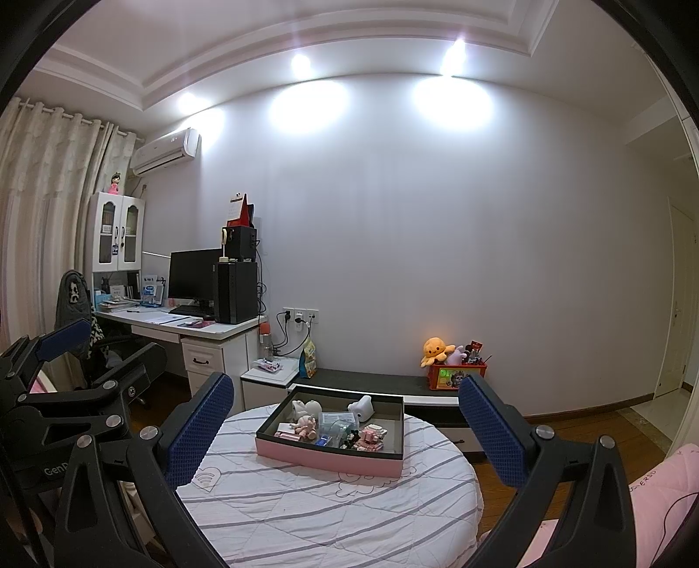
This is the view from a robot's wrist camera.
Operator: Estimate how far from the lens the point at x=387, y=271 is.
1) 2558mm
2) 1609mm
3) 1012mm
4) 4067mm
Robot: 2) 1609mm
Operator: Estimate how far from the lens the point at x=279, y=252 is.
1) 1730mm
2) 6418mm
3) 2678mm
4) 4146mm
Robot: 1) 1730mm
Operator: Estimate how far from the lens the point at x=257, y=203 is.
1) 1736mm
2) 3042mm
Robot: 1) 1736mm
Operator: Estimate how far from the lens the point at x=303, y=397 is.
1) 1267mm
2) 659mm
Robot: 2) 659mm
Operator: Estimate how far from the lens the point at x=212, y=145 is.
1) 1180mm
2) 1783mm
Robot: 2) 1783mm
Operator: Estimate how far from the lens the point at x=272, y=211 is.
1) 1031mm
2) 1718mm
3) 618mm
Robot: 2) 1718mm
